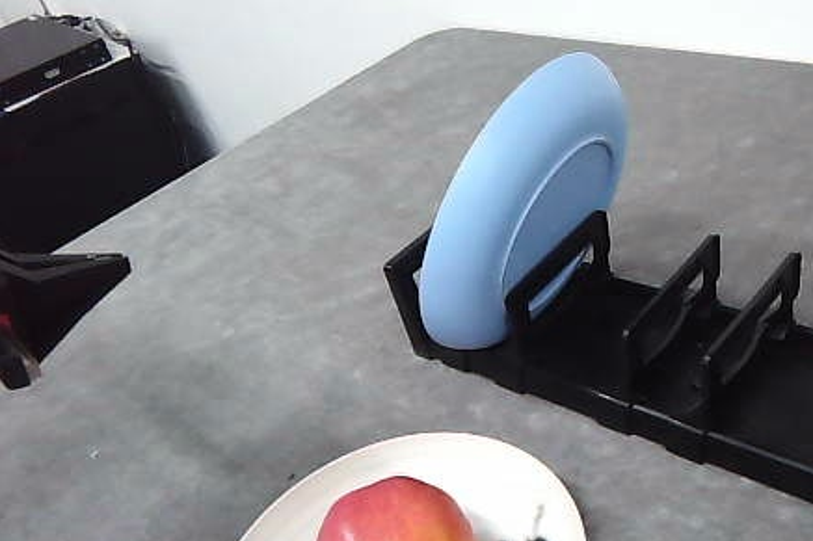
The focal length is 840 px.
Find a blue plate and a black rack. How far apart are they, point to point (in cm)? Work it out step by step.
Blue plate: at (542, 166), depth ≈ 45.5 cm
Black rack: at (782, 402), depth ≈ 48.9 cm
Offset in the image plane ≈ 19.1 cm
Depth offset = 48.9 - 45.5 = 3.4 cm
Distance = sqrt(offset in the image plane^2 + depth offset^2) = sqrt(19.1^2 + 3.4^2) = 19.4 cm
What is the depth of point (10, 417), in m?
0.649
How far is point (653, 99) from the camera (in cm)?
82.7
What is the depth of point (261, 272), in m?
0.735
